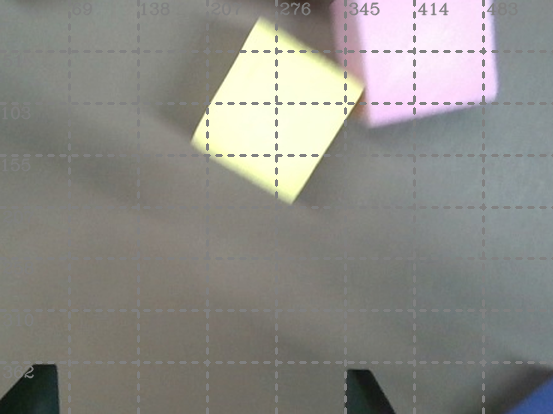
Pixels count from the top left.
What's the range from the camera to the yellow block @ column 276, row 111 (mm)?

228 mm

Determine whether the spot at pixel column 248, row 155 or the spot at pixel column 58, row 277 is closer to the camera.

the spot at pixel column 248, row 155

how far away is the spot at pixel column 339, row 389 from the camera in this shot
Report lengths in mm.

344 mm

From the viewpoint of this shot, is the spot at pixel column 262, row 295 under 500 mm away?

yep

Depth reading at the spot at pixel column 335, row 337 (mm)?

332 mm

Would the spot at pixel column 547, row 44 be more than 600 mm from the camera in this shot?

nope

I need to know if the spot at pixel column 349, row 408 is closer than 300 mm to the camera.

yep

